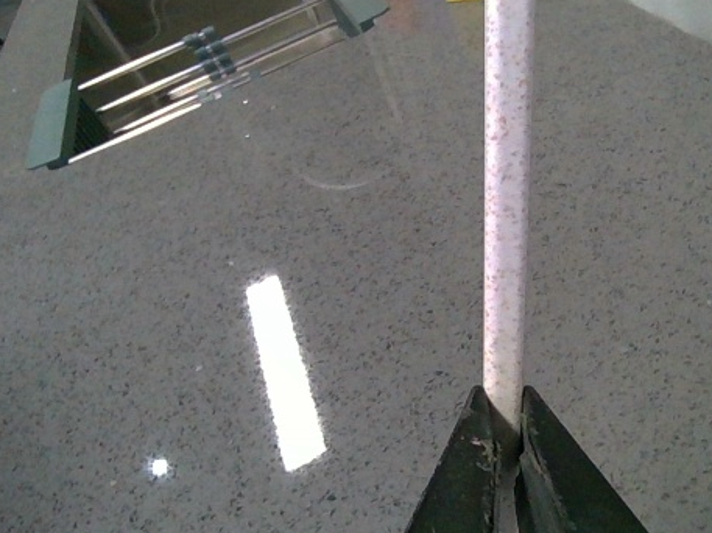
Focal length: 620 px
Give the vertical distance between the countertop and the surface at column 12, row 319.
about 0.0in
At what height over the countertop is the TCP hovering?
about 6.3in
